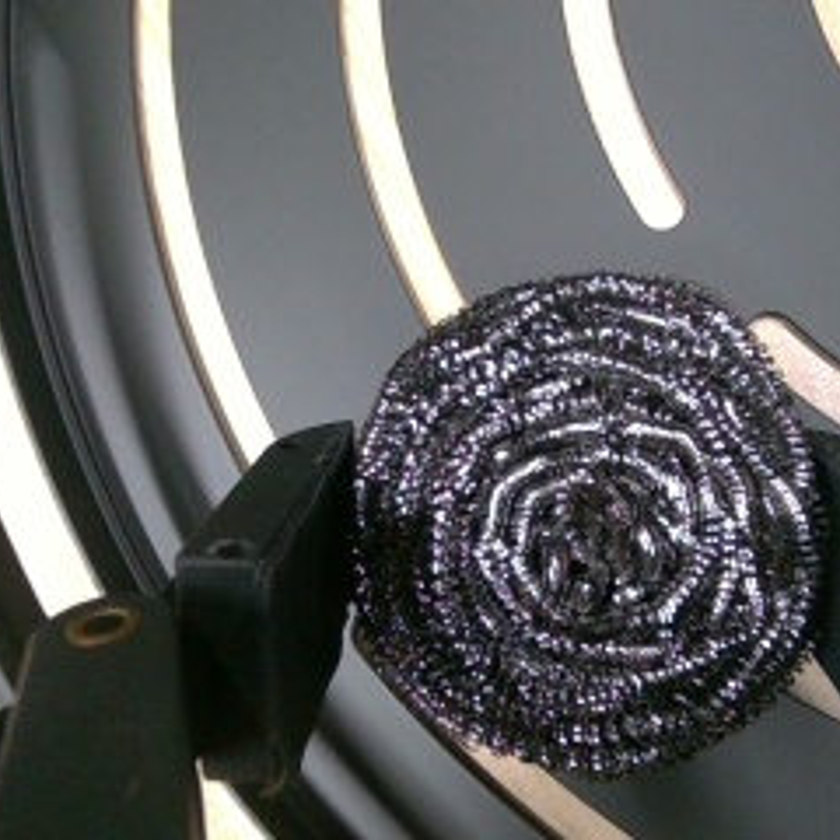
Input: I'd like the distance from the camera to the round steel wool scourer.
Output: 2.7 inches
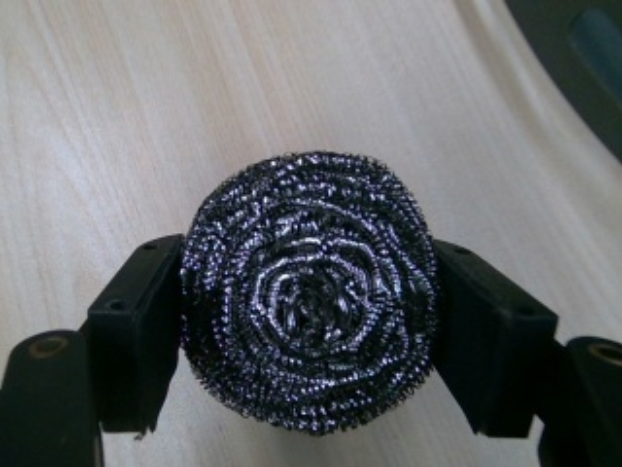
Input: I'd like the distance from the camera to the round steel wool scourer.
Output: 2.6 inches
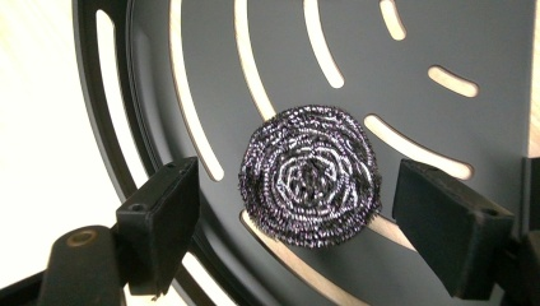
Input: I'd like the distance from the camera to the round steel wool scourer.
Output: 4.1 inches
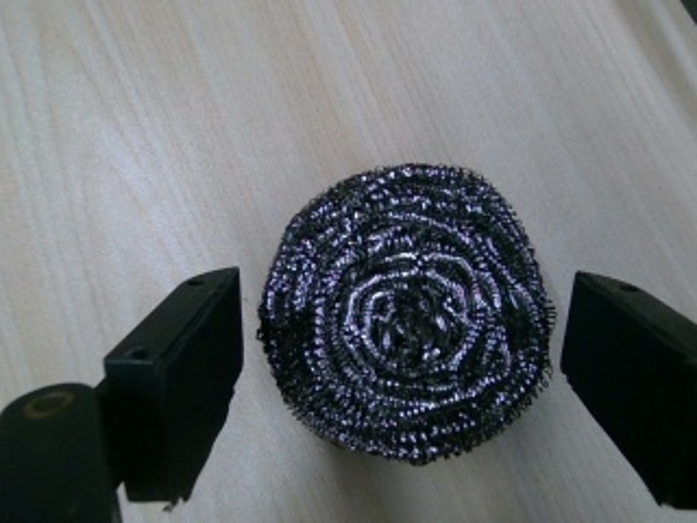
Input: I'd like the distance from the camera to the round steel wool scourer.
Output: 3.3 inches
